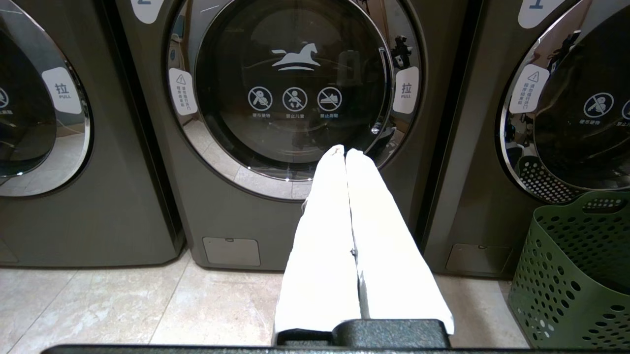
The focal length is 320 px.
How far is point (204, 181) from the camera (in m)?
0.793
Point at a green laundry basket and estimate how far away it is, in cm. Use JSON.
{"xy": [569, 291], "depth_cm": 64.6}
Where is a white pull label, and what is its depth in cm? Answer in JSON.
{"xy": [180, 79], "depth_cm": 65.7}
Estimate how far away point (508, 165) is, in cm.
73.6
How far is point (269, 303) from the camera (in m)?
0.908
